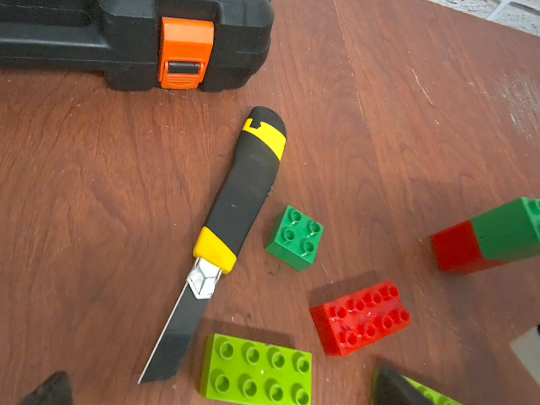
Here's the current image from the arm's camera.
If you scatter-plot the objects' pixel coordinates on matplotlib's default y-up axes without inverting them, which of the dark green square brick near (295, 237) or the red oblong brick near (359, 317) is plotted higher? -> The red oblong brick
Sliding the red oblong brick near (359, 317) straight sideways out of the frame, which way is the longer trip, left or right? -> Left
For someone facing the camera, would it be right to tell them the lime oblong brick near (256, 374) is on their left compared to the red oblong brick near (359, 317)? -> No
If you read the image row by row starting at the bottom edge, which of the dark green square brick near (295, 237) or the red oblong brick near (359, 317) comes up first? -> The red oblong brick
